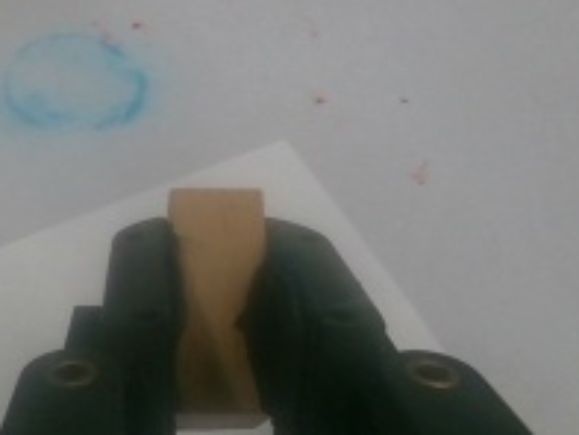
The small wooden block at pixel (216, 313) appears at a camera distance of 98 millimeters.
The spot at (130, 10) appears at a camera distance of 237 millimeters.
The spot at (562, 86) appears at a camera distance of 270 millimeters.
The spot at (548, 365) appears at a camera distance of 200 millimeters.
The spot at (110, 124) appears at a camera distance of 206 millimeters.
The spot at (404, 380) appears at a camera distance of 74 millimeters.
